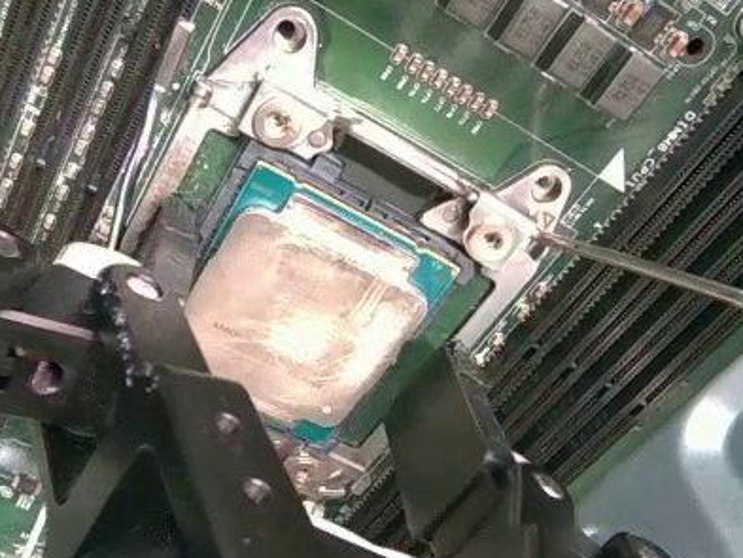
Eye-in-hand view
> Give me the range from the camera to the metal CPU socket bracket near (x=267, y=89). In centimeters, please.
12.8 cm.
